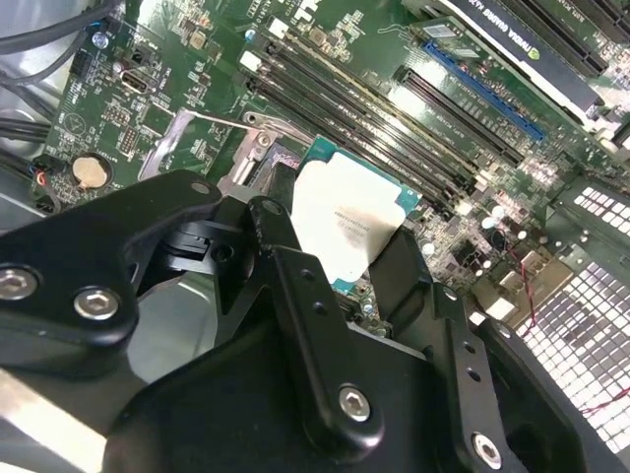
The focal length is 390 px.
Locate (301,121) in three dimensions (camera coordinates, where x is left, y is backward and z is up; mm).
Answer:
(7, -229, 66)

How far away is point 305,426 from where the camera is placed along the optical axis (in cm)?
6.2

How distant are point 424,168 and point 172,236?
0.183 meters

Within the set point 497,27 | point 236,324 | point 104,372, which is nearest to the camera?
point 104,372

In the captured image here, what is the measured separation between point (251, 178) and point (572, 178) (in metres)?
0.206

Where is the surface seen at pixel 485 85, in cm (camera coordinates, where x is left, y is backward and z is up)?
(-9.2, -20.7, 8.0)

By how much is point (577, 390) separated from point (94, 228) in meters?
0.238

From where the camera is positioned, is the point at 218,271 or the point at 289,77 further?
the point at 289,77

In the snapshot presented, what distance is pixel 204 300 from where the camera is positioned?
273mm

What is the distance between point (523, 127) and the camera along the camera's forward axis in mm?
232

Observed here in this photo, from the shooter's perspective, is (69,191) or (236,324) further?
(69,191)

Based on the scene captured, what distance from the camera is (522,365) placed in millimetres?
101

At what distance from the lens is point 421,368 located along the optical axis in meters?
0.089

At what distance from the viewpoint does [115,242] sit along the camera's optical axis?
74 mm

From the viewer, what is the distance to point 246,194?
0.414 feet

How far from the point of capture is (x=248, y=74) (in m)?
0.206

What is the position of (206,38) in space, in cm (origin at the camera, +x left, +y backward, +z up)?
(5.8, -20.9, 10.6)

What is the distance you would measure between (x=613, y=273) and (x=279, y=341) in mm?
225

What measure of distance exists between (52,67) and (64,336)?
16.8 centimetres

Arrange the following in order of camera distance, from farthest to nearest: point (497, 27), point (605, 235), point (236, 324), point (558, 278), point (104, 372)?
point (558, 278)
point (605, 235)
point (497, 27)
point (236, 324)
point (104, 372)

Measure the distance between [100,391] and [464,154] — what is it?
23.3 centimetres

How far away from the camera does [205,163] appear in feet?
0.789

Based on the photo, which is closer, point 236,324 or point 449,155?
point 236,324
